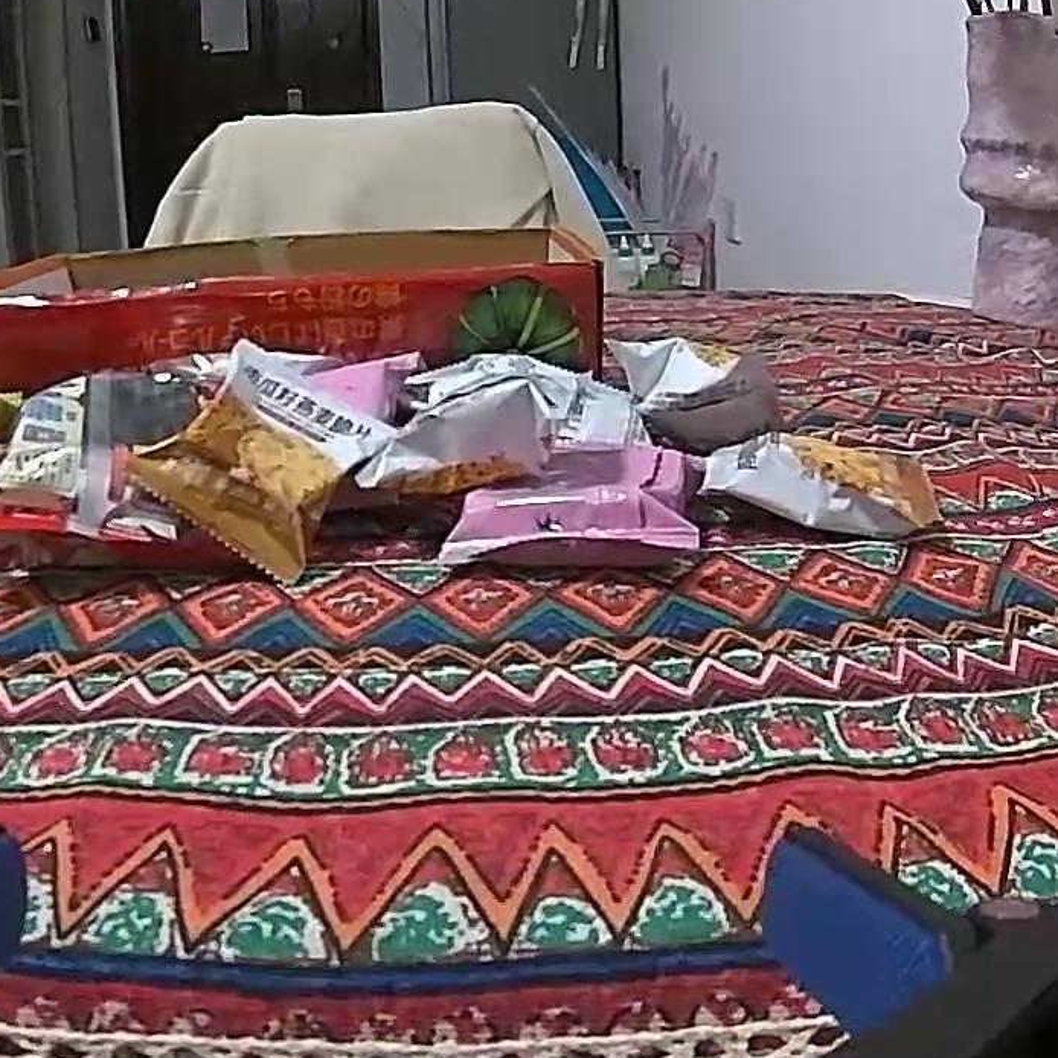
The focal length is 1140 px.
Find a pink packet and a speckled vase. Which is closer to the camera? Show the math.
Pink packet: at (511, 523), depth ≈ 32.7 cm
Speckled vase: at (1035, 76), depth ≈ 64.0 cm
Depths: 32.7 < 64.0
Closer: pink packet
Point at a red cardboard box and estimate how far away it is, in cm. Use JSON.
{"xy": [359, 296], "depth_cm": 47.1}
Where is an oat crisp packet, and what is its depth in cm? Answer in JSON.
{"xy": [816, 482], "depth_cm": 33.6}
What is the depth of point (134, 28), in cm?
439.4
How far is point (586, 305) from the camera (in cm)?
47.0
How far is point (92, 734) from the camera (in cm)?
24.3
